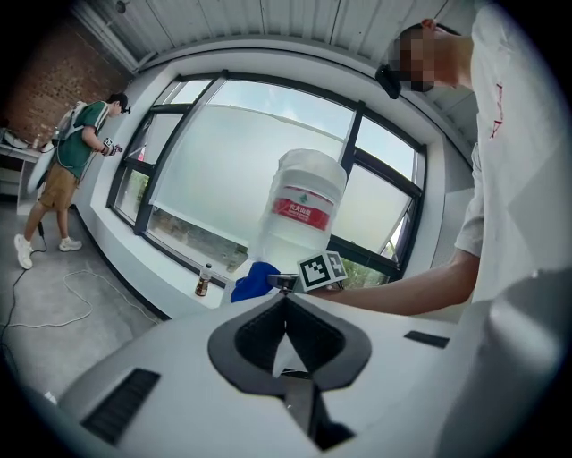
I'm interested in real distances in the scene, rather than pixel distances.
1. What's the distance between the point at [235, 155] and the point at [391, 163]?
about 157.7cm
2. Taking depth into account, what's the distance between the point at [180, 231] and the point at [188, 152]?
about 81.8cm
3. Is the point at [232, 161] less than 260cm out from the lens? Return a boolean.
true
